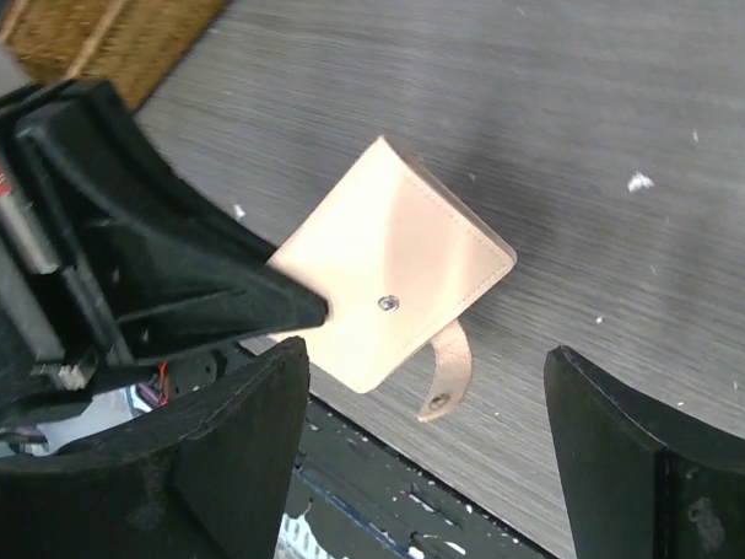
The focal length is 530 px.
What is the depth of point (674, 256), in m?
0.223
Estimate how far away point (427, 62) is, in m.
0.278
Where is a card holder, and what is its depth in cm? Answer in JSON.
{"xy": [394, 278], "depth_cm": 22.2}
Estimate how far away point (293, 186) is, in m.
0.350
